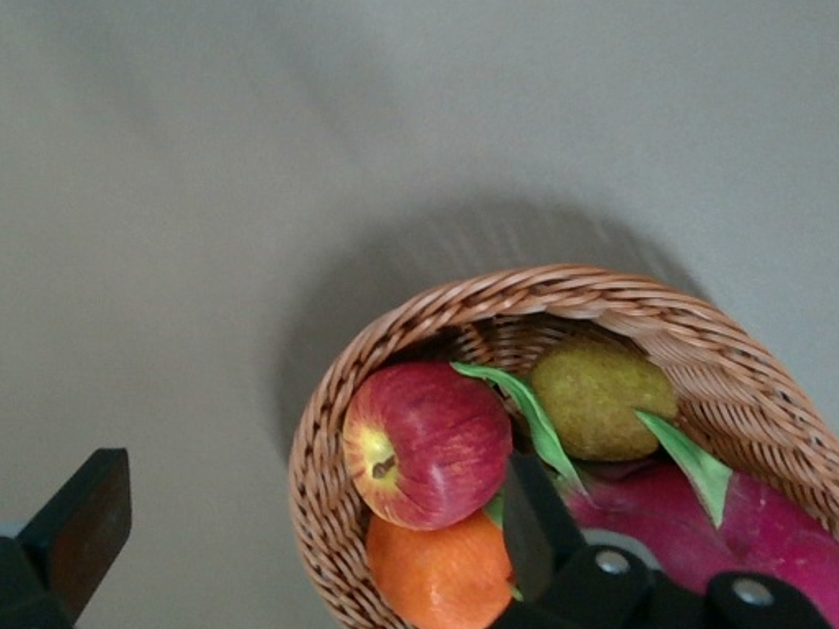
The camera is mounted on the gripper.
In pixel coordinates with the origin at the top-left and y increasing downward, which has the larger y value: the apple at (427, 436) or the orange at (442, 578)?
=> the orange
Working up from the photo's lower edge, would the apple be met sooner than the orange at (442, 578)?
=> no
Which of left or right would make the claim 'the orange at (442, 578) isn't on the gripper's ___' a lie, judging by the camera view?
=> right
